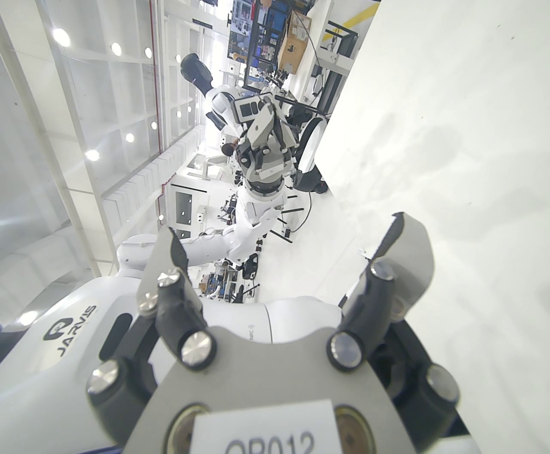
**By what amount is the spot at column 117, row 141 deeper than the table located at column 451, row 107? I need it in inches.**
Just about 154.0 inches.

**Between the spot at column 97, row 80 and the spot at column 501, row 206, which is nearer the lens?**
Should be the spot at column 501, row 206.

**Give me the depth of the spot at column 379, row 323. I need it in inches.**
2.4 inches.

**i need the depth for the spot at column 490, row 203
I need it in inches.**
The depth is 6.9 inches.

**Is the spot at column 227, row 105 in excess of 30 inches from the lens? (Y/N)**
Y

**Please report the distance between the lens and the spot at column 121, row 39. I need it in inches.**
Roughly 143.7 inches.

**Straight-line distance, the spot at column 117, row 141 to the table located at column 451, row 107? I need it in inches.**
I get 220.2 inches.

